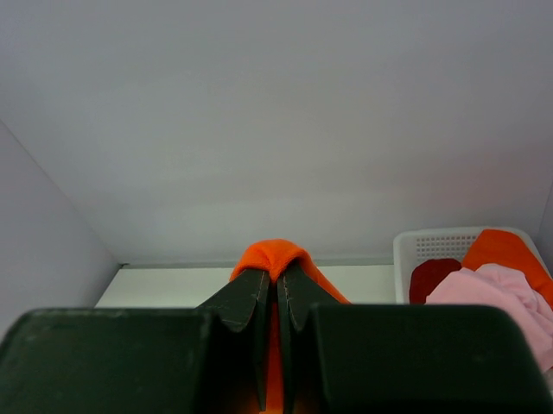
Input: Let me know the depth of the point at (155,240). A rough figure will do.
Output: 1015 mm.
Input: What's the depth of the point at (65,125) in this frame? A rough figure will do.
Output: 791 mm.
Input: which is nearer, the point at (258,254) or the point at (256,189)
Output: The point at (258,254).
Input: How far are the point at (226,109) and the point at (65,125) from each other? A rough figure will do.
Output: 407 mm.
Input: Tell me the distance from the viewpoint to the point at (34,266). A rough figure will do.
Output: 872 mm.
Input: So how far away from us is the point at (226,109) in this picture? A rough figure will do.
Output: 689 mm.
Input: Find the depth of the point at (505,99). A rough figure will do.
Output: 576 mm.
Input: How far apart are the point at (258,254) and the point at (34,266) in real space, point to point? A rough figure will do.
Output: 976 mm.
